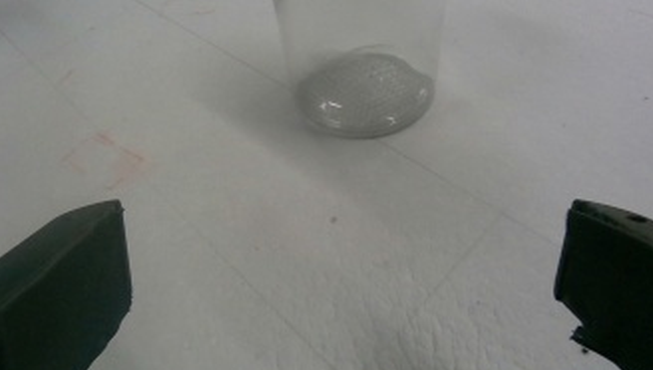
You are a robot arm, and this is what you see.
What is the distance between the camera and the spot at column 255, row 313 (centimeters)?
~16.5cm
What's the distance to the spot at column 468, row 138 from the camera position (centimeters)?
~20.9cm
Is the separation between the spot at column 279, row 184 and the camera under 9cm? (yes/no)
no
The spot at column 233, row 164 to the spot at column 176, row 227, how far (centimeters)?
~4.3cm
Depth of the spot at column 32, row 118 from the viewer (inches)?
~10.0in
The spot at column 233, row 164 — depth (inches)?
~8.4in
